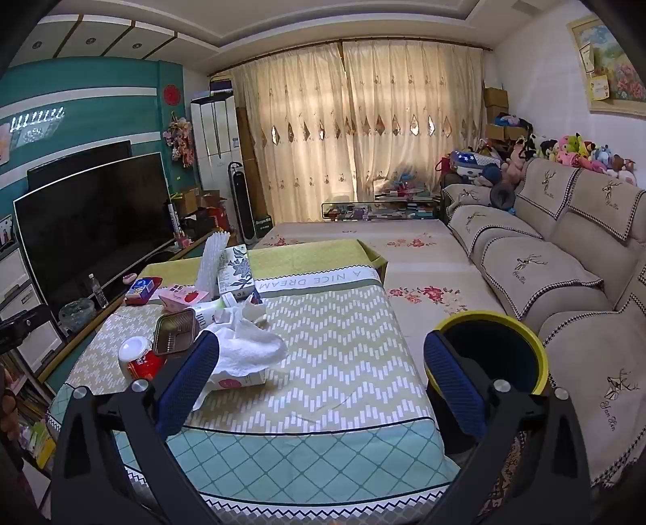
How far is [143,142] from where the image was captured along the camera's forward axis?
1721mm

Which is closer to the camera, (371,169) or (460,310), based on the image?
(460,310)

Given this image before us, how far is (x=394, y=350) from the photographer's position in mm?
312

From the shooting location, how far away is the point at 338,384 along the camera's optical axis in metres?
0.28

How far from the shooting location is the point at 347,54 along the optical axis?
204.7 cm

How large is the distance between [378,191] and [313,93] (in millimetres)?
1411

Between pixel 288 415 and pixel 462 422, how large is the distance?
23.0cm

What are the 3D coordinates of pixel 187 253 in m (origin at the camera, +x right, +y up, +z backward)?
(-1.137, 0.092, -1.894)

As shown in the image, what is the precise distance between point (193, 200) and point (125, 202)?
70.7 centimetres

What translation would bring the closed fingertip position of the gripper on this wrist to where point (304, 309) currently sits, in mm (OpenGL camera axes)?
(-29, -40, -289)

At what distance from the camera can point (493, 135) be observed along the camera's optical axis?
5.881 ft

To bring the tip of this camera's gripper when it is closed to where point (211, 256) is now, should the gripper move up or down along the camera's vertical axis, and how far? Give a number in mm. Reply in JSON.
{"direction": "up", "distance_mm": 53}

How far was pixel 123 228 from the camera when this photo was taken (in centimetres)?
147.5

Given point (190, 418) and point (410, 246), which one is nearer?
point (190, 418)

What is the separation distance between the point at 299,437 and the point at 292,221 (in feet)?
9.74

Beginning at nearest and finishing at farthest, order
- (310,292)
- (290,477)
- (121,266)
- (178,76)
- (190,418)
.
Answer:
(290,477), (190,418), (310,292), (121,266), (178,76)

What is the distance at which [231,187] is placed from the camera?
243.4 cm

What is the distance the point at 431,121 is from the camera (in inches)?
88.57

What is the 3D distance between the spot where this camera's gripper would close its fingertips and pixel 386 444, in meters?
0.17

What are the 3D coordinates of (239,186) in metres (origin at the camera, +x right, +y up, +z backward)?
(-0.852, 0.814, -2.417)

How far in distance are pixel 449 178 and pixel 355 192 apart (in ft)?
3.86

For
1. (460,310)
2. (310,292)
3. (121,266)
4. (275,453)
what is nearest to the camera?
(275,453)

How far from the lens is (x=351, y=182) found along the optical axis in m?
2.87

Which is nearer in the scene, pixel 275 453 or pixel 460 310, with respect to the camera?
pixel 275 453

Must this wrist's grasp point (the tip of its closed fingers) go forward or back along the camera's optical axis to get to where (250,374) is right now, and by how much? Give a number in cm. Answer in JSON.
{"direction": "forward", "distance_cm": 12.2}

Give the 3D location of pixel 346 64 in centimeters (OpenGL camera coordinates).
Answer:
(28.2, 224.5, -211.8)

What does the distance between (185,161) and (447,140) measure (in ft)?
9.44
